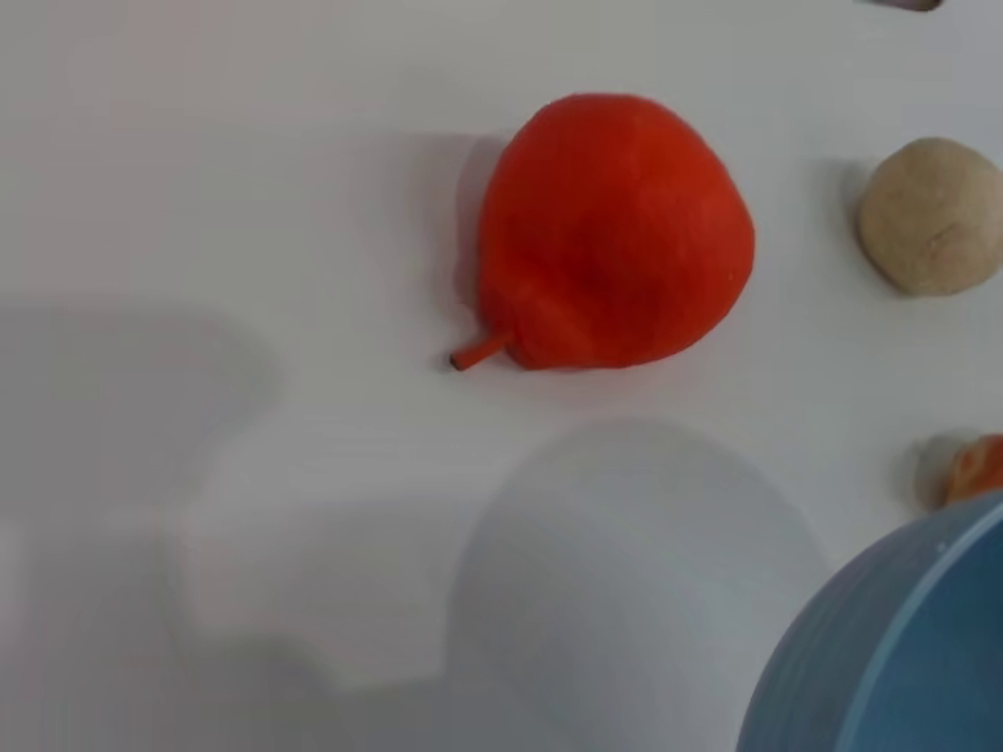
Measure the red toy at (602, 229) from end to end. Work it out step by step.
Physical size ≈ 7.9 cm
Edges: (602, 94), (602, 367)
Size in pixels = 367 - 94 = 273 px
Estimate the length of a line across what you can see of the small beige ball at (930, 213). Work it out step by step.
Physical size ≈ 6.1 cm
Edges: (930, 138), (930, 295)
Size in pixels = 295 - 138 = 157 px
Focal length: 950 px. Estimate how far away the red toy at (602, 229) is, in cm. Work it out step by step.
Depth = focal length · physical size / size in pixels = 950 · 7.9 / 273 = 27.5 cm
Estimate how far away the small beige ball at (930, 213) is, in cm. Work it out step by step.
Depth = focal length · physical size / size in pixels = 950 · 6.1 / 157 = 36.9 cm
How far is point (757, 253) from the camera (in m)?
0.36
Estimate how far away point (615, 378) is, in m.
0.31
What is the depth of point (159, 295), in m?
0.25
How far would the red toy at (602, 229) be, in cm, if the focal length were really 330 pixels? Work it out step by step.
Depth = focal length · physical size / size in pixels = 330 · 7.9 / 273 = 9.5 cm
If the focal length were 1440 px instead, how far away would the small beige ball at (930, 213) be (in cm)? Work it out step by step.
Depth = focal length · physical size / size in pixels = 1440 · 6.1 / 157 = 55.9 cm
